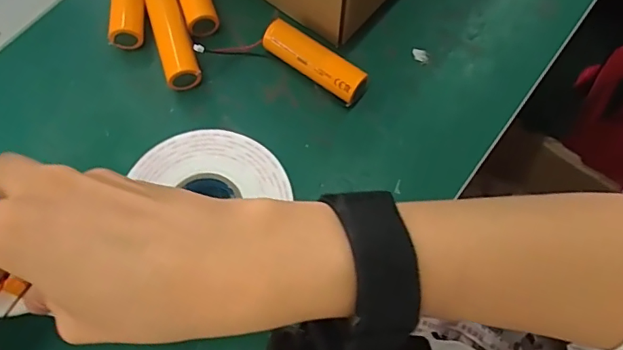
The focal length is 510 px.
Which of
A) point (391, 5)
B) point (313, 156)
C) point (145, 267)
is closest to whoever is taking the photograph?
point (145, 267)

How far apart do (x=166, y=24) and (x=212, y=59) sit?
3.8 centimetres

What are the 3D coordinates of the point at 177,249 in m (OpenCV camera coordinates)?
(-0.044, 0.024, 0.166)

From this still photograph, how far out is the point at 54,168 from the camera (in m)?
0.180

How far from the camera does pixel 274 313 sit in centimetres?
17.0

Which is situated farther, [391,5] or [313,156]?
[391,5]

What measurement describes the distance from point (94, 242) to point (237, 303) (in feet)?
0.167

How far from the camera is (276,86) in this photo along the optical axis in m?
0.331

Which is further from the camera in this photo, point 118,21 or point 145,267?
point 118,21

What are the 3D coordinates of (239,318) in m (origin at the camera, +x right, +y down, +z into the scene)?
(-0.024, 0.047, 0.168)

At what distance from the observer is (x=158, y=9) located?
0.333 meters

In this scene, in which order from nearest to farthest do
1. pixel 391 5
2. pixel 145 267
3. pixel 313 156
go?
1. pixel 145 267
2. pixel 313 156
3. pixel 391 5

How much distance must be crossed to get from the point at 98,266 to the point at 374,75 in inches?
8.92

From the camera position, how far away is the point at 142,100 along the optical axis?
1.092 feet

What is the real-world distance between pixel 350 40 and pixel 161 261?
0.229 meters

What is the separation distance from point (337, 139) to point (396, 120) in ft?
0.132

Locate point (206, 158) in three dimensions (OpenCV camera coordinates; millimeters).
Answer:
(-61, -10, 294)

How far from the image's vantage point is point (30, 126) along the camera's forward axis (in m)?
0.327

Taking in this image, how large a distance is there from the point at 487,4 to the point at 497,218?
0.745 ft

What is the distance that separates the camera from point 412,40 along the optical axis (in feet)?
1.138

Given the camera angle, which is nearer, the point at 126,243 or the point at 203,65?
the point at 126,243

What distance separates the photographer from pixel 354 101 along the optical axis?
329 millimetres

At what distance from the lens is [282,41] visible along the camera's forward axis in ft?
1.068
